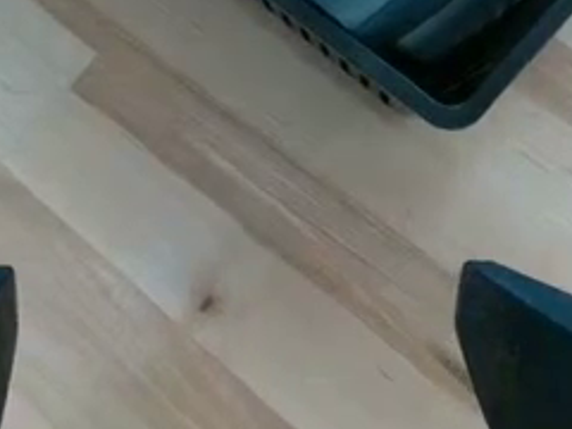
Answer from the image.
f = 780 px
Q1. Depth to the table at x=210, y=253, please. I need it in millimeters. No need to be exact.
A1. 220 millimeters.

Q2. The spot at pixel x=132, y=84 and the spot at pixel x=549, y=15: which is further from the camera?
A2. The spot at pixel x=132, y=84.

Q3. If I'm looking through this camera, how far away is the spot at pixel x=563, y=194, in millimeters? No need to be exact.
A3. 225 millimeters.

Q4. From the camera's point of view, is the spot at pixel x=394, y=160 more than 500 millimeters away? True or false?
A4. False.

Q5. how far away is the spot at pixel x=106, y=423 from the camera in this shot
I need it in millimeters. No need to be exact.
A5. 211 millimeters.

Q6. How far is the spot at pixel x=487, y=1 from where the picture was taken, in millimeters? No need to be exact.
A6. 206 millimeters.

